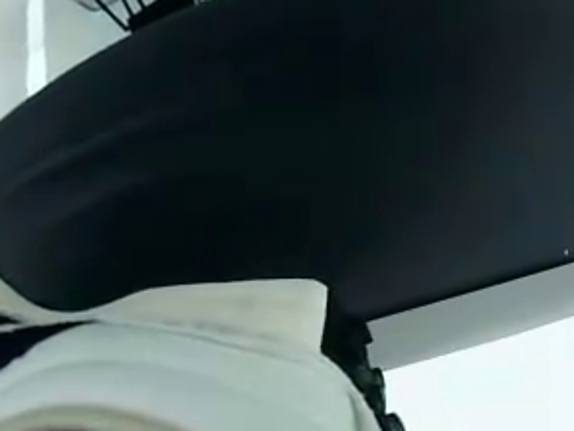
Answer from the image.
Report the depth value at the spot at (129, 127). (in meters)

Maybe 0.46 meters.

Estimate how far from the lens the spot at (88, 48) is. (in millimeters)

That's 1239 millimeters.

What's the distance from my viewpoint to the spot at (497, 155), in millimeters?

The spot at (497, 155) sits about 401 millimeters away.

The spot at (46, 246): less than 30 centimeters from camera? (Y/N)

N

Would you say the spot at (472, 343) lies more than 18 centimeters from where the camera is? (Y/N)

Y

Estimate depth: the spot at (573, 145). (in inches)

Looks like 15 inches.

